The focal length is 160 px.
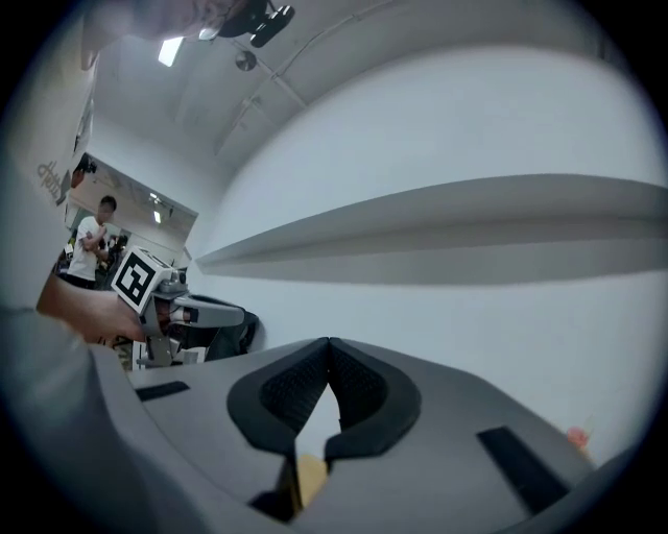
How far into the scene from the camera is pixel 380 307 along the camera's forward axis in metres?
0.413

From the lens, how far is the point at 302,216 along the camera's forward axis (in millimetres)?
471

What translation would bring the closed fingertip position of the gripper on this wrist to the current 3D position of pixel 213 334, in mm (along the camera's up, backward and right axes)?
(-64, -103, -189)

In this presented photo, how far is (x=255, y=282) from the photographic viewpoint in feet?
2.722

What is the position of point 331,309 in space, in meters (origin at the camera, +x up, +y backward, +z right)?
(-0.150, -0.497, -0.005)

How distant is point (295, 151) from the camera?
0.765 meters

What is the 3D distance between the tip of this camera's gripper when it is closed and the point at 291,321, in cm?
52.3

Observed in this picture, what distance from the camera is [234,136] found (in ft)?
5.496

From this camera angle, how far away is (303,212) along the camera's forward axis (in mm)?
478

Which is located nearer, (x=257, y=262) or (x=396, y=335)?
(x=396, y=335)

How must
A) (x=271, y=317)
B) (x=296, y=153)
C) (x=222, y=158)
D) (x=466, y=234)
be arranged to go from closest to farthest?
(x=466, y=234), (x=271, y=317), (x=296, y=153), (x=222, y=158)

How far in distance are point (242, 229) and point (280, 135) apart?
120.1cm

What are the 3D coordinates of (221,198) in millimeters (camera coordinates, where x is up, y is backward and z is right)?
(948, -1949, -1638)

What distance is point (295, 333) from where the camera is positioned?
548 mm

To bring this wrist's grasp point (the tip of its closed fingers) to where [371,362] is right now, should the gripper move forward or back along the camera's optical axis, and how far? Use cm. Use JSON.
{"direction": "back", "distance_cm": 3.8}

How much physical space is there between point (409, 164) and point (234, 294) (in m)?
1.153

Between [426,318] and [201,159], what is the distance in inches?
128.22

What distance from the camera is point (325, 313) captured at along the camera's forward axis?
1.659ft

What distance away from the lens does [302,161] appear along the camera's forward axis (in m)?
0.655

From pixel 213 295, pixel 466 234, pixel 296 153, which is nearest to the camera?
pixel 466 234

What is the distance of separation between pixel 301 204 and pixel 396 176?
1.012ft

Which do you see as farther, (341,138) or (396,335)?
(341,138)

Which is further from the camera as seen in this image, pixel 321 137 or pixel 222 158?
pixel 222 158

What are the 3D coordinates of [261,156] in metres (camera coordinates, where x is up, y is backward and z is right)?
(1.044, -1.303, -0.704)

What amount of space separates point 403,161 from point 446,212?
0.162 m

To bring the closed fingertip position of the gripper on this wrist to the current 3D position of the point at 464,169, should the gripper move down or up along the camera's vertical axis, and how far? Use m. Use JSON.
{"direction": "up", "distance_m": 0.239}

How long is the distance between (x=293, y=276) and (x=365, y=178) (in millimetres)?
465
